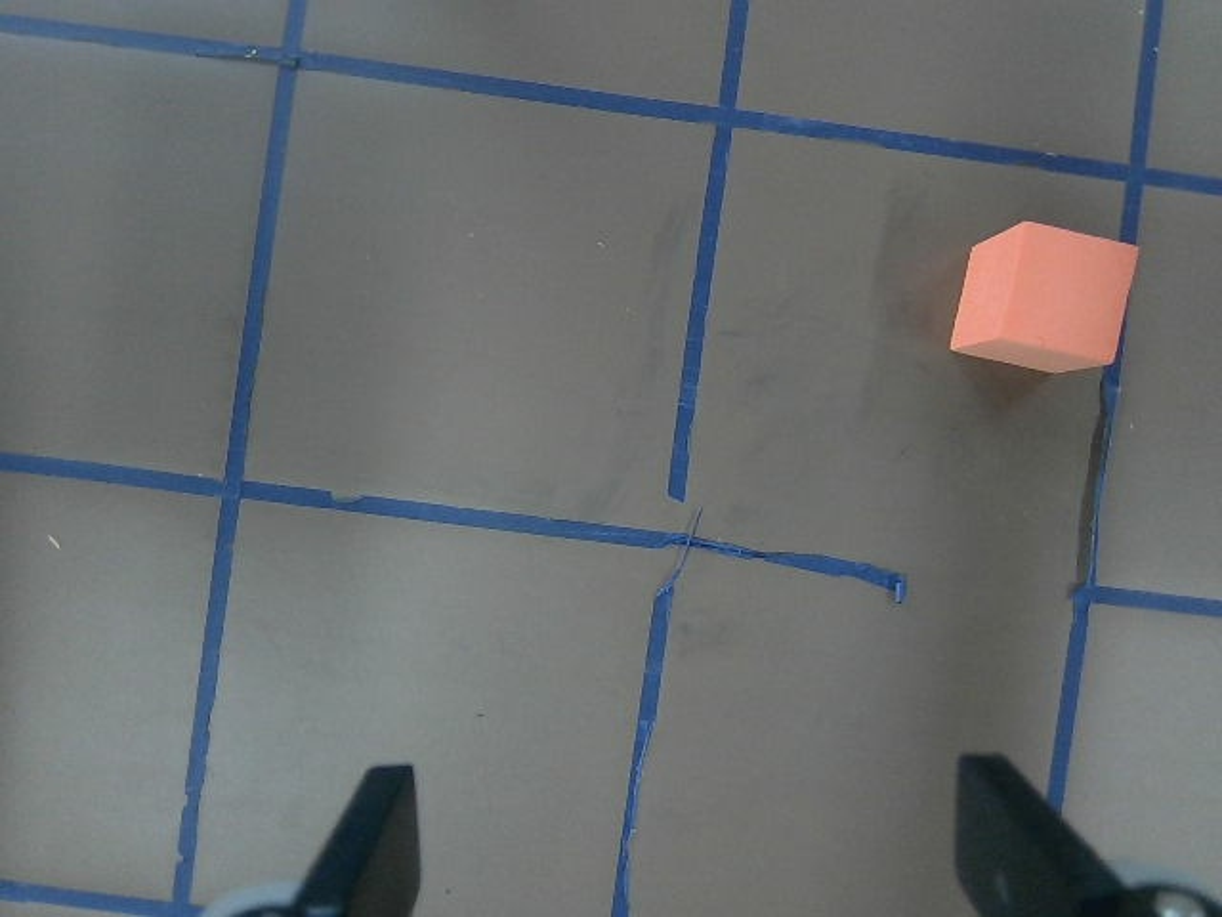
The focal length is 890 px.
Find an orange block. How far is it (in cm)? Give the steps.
Location: (1045, 287)
Edges: (966, 280), (1120, 315)
Size in pixels = √((1120 - 966)² + (315 - 280)²) = 158 px
Real size ≈ 7.9 cm
Distance = focal length × real size / size in pixels = 890 × 7.9 / 158 = 44.5 cm
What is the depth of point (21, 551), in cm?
48.7
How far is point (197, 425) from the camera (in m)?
0.49
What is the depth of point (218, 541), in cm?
48.9
